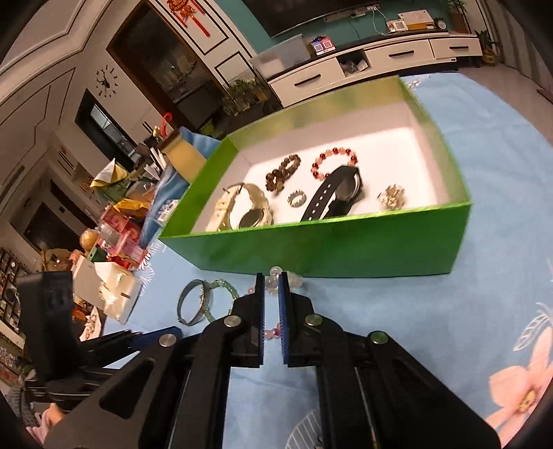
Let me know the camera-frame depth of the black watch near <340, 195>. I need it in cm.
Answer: The black watch near <340, 195> sits about 18.6 centimeters away.
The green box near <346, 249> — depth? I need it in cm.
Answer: 11.9 centimeters.
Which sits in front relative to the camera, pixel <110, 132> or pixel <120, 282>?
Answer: I'd say pixel <120, 282>.
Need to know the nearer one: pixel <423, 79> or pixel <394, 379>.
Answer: Should be pixel <394, 379>.
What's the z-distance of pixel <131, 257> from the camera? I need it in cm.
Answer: Around 37.4 centimeters.
